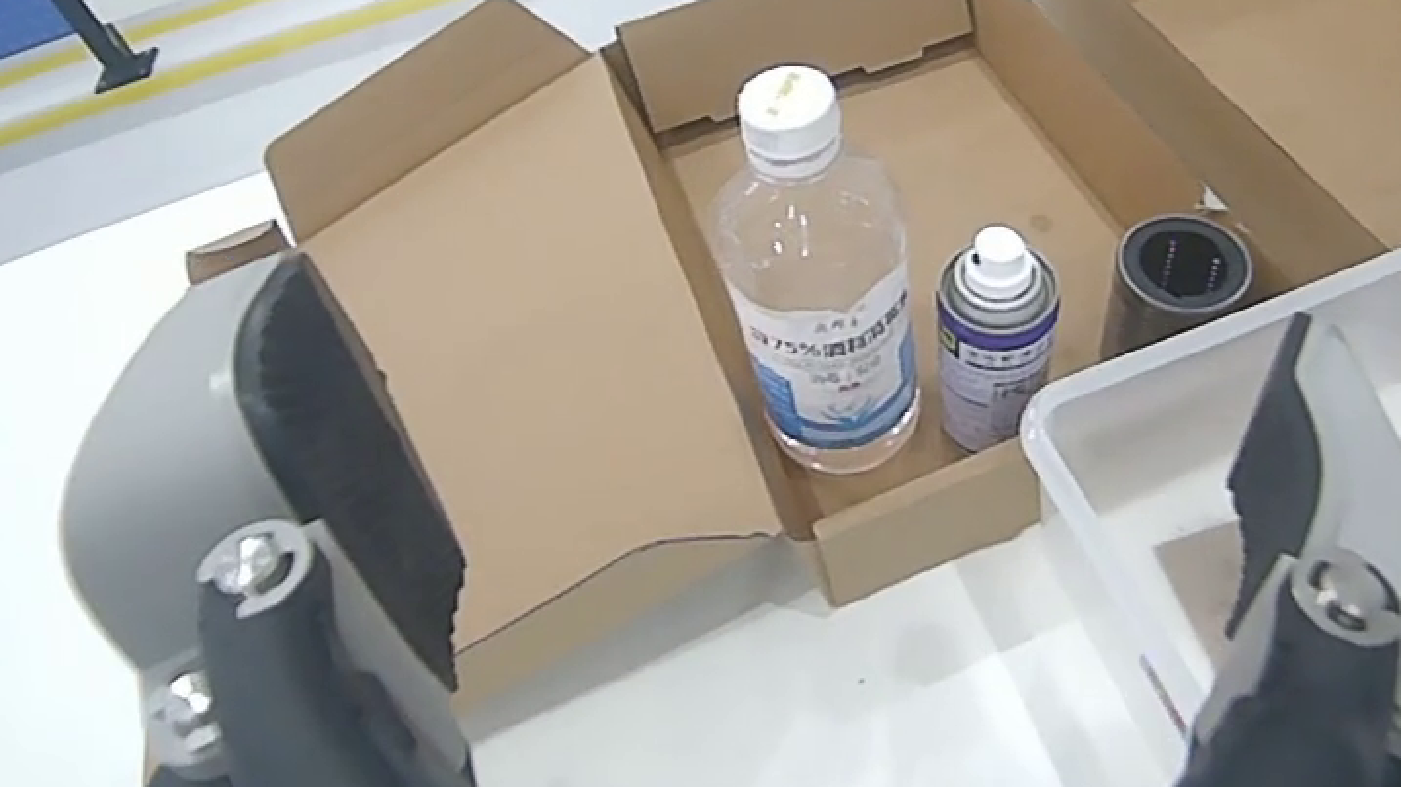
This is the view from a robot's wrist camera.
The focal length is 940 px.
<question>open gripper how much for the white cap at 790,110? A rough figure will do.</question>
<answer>roughly 0.03 m</answer>
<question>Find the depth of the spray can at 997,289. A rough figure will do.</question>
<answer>About 0.33 m from the camera.</answer>
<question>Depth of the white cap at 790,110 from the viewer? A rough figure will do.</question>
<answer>It's roughly 0.28 m from the lens.</answer>
